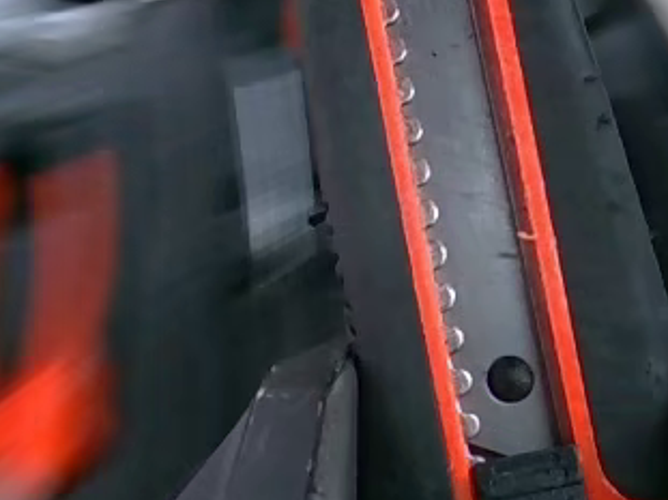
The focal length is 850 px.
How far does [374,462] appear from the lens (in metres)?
0.082

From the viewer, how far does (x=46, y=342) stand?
0.192 m

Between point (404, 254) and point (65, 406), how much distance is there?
119mm

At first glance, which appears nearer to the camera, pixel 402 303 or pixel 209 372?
pixel 402 303

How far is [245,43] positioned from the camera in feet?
0.817

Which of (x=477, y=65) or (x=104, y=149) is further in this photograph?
(x=104, y=149)

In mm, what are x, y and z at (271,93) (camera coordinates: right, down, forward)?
(-16, -42, 240)

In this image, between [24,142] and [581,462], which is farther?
[24,142]

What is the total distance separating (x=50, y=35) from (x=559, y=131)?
0.638ft

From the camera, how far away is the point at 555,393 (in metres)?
0.081

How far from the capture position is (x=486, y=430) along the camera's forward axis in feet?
0.268

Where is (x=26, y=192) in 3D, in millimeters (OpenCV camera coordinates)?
(-72, -13, 215)

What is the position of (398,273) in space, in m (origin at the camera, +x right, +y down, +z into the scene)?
(0.007, 0.002, 0.087)

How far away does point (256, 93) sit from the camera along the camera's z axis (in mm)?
239

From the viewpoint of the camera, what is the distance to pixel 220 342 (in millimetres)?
193

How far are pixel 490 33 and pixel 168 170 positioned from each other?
13.9 cm

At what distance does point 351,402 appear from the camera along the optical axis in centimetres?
8.3

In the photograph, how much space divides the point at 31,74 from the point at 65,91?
0.47 inches

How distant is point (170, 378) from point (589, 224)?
122 mm

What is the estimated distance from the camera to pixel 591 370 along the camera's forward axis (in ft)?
0.263
